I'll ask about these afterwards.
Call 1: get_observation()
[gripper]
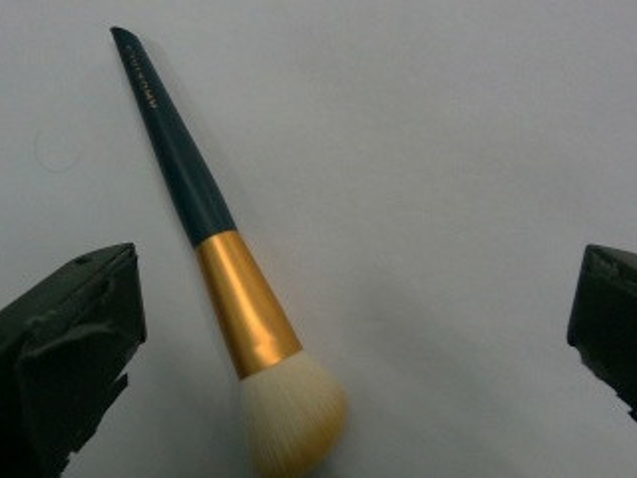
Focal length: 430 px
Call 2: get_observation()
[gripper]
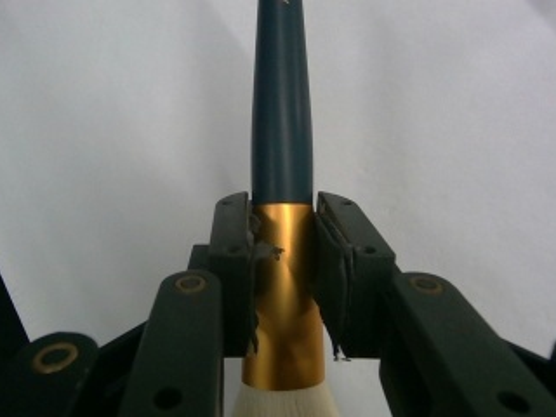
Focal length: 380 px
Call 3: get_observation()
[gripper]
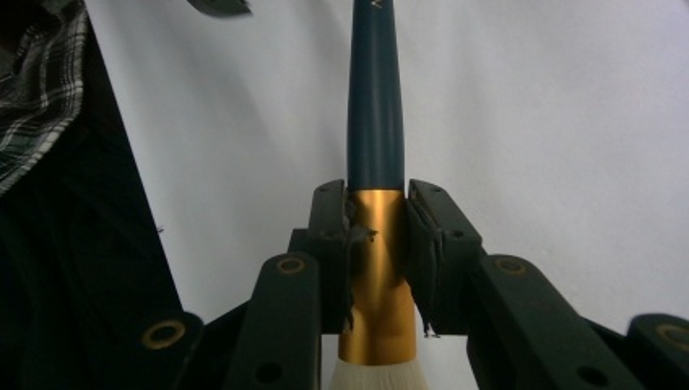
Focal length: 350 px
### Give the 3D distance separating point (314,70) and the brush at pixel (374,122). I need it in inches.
3.9 inches.

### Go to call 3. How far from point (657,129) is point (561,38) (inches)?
2.3 inches.

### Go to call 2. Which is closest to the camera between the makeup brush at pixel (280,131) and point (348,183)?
The makeup brush at pixel (280,131).

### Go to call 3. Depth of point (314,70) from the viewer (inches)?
7.1 inches.

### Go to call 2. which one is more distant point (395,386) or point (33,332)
Point (33,332).

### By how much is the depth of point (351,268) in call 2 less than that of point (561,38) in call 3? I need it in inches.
3.5 inches.

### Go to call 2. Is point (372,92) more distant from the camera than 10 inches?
No.

